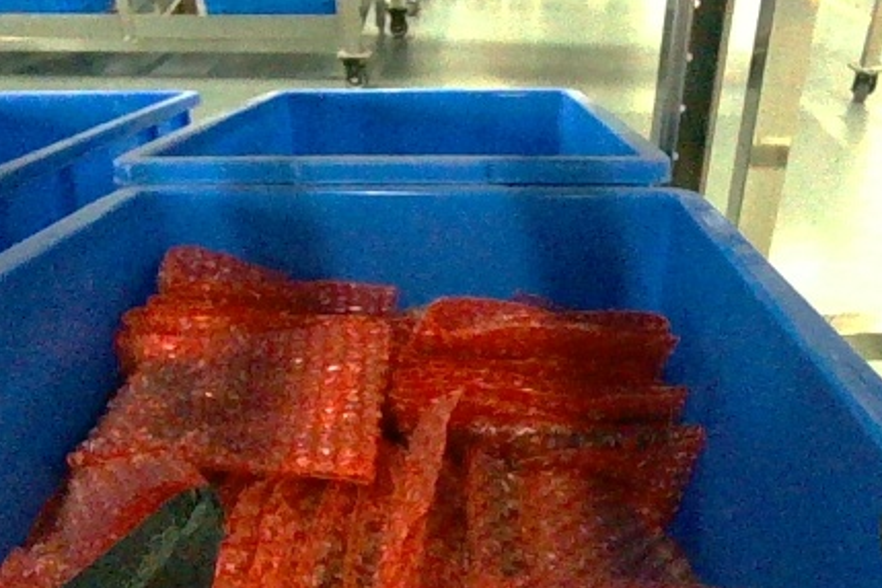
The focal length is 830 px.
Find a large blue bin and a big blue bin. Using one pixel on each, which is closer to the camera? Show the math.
Large blue bin: pixel (299, 136), depth ≈ 93.2 cm
Big blue bin: pixel (7, 181), depth ≈ 55.0 cm
Comparison: 55.0 < 93.2
Answer: big blue bin
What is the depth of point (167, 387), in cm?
41.2
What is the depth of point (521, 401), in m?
0.41
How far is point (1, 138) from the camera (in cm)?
94.1
